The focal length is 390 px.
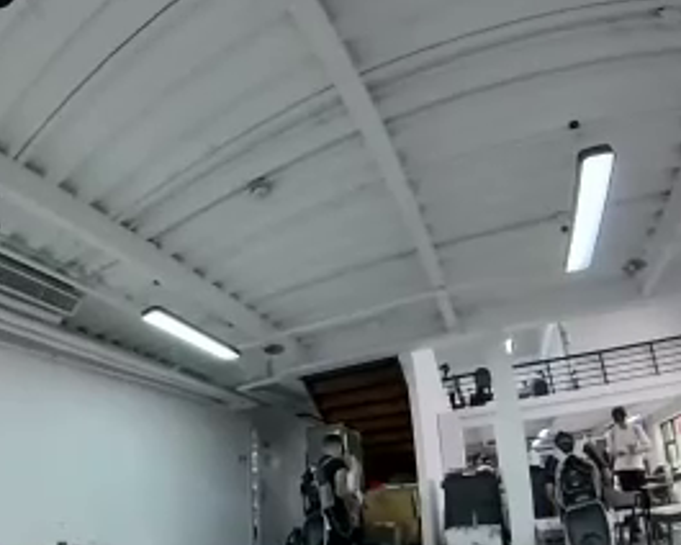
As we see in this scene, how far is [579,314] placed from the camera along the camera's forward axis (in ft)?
11.16

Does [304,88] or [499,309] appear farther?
[499,309]

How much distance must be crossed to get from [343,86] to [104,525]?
3752 millimetres

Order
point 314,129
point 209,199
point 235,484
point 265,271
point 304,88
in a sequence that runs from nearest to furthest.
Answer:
1. point 304,88
2. point 314,129
3. point 209,199
4. point 265,271
5. point 235,484

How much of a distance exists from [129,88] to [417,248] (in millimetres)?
1890

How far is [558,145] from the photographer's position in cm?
216.7

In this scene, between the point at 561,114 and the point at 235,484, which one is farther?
the point at 235,484

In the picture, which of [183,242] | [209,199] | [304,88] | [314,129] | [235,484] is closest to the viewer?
[304,88]

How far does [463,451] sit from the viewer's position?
465.3 centimetres

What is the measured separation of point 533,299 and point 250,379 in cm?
305.6

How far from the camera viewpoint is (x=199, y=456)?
3977mm

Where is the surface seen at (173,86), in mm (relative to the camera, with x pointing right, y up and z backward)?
(-679, 852, -1620)

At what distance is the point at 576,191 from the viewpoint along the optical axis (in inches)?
81.86

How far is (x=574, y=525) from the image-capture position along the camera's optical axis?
216.5 centimetres

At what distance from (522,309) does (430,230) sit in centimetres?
147.4

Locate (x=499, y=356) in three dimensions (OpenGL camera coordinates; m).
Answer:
(1.465, -0.693, -3.476)

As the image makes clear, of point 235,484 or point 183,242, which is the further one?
point 235,484

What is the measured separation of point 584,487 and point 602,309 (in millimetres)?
1647

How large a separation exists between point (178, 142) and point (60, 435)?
104.11 inches

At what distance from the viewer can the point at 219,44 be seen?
1.52m

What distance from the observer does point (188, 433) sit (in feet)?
12.99

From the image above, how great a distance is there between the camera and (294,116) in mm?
1887

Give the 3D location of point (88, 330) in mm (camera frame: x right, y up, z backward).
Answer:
(-2383, -437, -3203)
